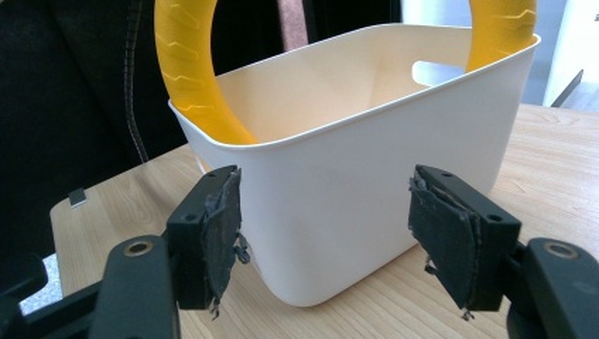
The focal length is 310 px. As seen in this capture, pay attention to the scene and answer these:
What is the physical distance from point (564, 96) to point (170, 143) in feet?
6.765

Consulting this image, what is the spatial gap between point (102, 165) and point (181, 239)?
4.081 feet

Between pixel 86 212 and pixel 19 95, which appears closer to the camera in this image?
pixel 86 212

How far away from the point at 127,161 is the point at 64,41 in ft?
1.426

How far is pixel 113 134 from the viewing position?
1.107 meters

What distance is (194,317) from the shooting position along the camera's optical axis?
24.7cm

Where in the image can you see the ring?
(187, 67)

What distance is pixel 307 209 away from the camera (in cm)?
17.6

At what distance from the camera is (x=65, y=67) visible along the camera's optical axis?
967mm

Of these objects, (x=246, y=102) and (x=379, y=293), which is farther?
(x=246, y=102)

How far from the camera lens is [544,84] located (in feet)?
4.598

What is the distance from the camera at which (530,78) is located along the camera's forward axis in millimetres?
1427

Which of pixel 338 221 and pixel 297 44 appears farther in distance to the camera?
pixel 297 44

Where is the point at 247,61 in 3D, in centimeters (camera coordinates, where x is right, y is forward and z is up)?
(-23.2, 139.5, 49.0)

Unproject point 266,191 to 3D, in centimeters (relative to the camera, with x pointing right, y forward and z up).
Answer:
(-1.7, 16.4, -1.2)

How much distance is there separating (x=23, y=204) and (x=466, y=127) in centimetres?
126.3

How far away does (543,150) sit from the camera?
1.150 ft

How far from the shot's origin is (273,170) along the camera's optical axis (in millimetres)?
155
